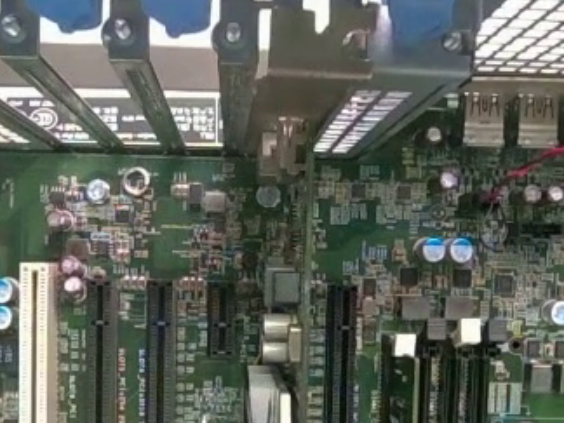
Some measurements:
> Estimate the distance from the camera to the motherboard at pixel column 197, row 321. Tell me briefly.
I'd say 233 mm.
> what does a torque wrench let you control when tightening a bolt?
how much turning force is applied
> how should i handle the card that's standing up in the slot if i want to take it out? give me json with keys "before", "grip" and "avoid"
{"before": "power off, unplug and ground yourself, then undo whatever holds the bracket", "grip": "hold the bracket and card edges and pull straight out", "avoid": "touching the contacts or bending the card"}
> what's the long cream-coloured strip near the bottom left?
it's an expansion slot on the circuit board.
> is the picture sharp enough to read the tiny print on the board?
mostly not, the image is a bit soft and the small print is hard to make out.
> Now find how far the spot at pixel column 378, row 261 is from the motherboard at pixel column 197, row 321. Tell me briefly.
My estimate is 66 mm.
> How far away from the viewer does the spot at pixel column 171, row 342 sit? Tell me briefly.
231 mm from the camera.
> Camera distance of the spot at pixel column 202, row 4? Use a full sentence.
The camera is 123 mm from the spot at pixel column 202, row 4.
